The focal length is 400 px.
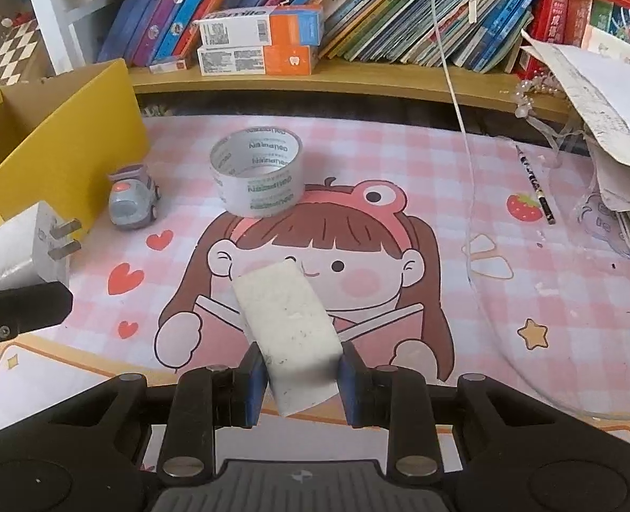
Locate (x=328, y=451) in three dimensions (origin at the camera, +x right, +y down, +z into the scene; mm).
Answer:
(8, 113, 210)

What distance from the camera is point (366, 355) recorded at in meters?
0.251

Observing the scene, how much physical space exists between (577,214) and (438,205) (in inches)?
5.91

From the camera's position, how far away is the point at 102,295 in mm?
289

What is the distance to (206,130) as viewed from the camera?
0.447 meters

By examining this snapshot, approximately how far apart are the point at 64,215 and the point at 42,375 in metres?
0.143

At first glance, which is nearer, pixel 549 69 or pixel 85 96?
pixel 85 96

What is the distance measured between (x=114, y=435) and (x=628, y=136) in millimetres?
315

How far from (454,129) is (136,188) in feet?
1.451

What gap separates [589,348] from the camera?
23.8 cm

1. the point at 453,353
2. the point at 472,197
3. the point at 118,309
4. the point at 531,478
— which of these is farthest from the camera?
the point at 472,197

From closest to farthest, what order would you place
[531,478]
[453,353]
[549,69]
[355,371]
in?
1. [531,478]
2. [355,371]
3. [453,353]
4. [549,69]

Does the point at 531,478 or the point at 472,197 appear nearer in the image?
the point at 531,478

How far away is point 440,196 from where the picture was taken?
351mm

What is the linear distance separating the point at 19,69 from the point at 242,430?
0.587 meters

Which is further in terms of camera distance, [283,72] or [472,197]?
[283,72]

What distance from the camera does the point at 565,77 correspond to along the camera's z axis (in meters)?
0.248

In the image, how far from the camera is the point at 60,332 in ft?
0.868

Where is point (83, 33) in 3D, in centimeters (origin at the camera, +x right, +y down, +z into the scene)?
(-34.5, -33.7, 45.3)

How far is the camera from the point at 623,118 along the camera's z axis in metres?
0.215

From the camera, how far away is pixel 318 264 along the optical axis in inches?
11.94

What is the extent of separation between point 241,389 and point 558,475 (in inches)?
2.96

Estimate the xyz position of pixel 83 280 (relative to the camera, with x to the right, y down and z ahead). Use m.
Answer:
(-0.199, 0.021, 0.300)
